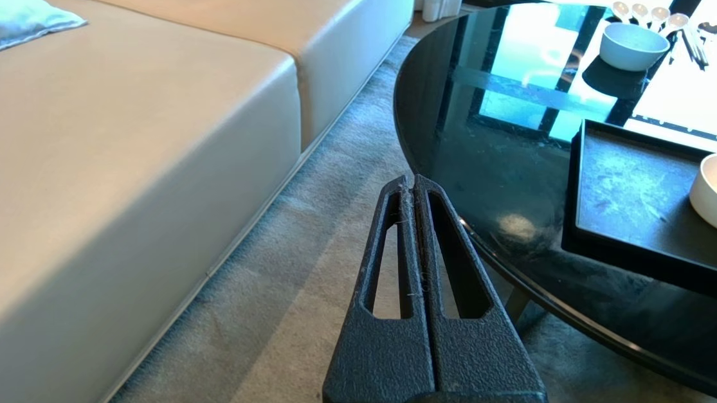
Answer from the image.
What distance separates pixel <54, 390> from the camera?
Relative to the camera, pixel <54, 390> sits at a depth of 52.5cm.
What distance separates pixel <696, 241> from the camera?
Relative to the camera, pixel <696, 241> sits at a depth of 48.4cm.
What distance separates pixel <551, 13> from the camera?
Relative to the camera, pixel <551, 13> sits at a depth of 98.2cm.
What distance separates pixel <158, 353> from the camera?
Relative to the camera, pixel <158, 353> sits at a depth of 82.3cm.
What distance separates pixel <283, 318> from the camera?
Relative to the camera, pixel <283, 318> sits at a depth of 89.2cm.
